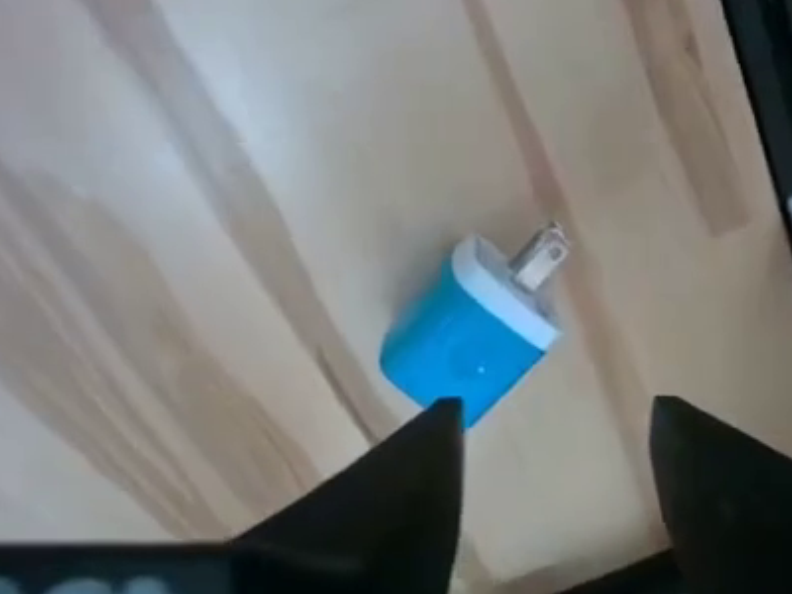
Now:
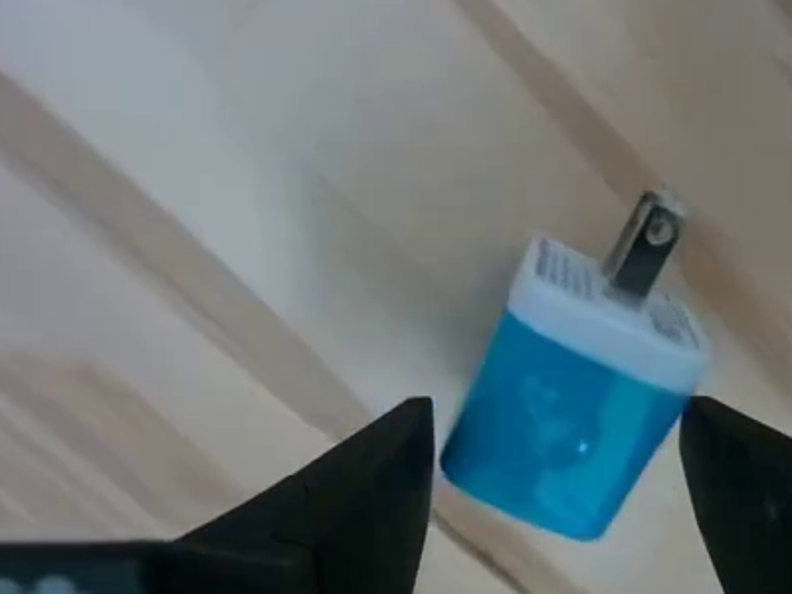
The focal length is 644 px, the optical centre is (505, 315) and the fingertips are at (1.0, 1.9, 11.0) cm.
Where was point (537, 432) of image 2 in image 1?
[450, 354]
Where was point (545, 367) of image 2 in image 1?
[467, 316]
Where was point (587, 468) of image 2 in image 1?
[478, 381]
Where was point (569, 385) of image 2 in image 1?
[480, 330]
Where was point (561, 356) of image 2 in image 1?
[479, 312]
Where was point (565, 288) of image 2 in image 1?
[489, 270]
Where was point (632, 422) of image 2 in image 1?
[512, 360]
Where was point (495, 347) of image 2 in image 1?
[434, 293]
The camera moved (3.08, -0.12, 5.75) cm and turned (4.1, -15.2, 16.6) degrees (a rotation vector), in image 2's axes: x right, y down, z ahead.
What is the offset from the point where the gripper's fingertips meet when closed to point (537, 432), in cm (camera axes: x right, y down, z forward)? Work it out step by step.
Match in image 1: (450, 354)
Lens distortion: small
Without the rotation = (450, 354) rotated by (-4.1, 15.2, -16.6) degrees = (641, 390)
Parallax in x = 641 − 537 = 104 px
Pixels from centre = 641 − 505 = 136 px
Depth = (focal length × move right − pixels from centre × move ahead) ÷ parallax = (644 × 3.08 − 136 × 5.75) ÷ 104 = (1983.52 − 782) ÷ 104 = 1201.52 ÷ 104 = 11.6 cm
Right of the camera = (x − centre x) × depth ÷ focal length = (537 − 505) × 11.6 ÷ 644 = 0.6 cm
Down from the camera = (y − centre y) × depth ÷ focal length = (432 − 315) × 11.6 ÷ 644 = 2.1 cm
From the fingertips = (right, down, depth) − fingertips = (0.6, 2.1, 11.6) − (1.0, 1.9, 11.0) = (-0.4, 0.2, 0.6) cm
Is that point where the fingertips would close? yes
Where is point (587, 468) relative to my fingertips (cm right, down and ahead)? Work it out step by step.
Match in image 1: (478, 381)
Lens distortion: small
Without the rotation = (478, 381) rotated by (-4.1, 15.2, -16.6) degrees = (678, 410)
Parallax in x = 678 − 587 = 91 px
Pixels from centre = 678 − 505 = 173 px
Depth = (focal length × move right − pixels from centre × move ahead) ÷ parallax = (644 × 3.08 − 173 × 5.75) ÷ 91 = (1983.52 − 994.75) ÷ 91 = 988.77 ÷ 91 = 10.9 cm
Right of the camera = (x − centre x) × depth ÷ focal length = (587 − 505) × 10.9 ÷ 644 = 1.4 cm
Down from the camera = (y − centre y) × depth ÷ focal length = (468 − 315) × 10.9 ÷ 644 = 2.6 cm
From the fingertips = (right, down, depth) − fingertips = (1.4, 2.6, 10.9) − (1.0, 1.9, 11.0) = (0.4, 0.7, -0.1) cm
Is that point where the fingertips would close? yes
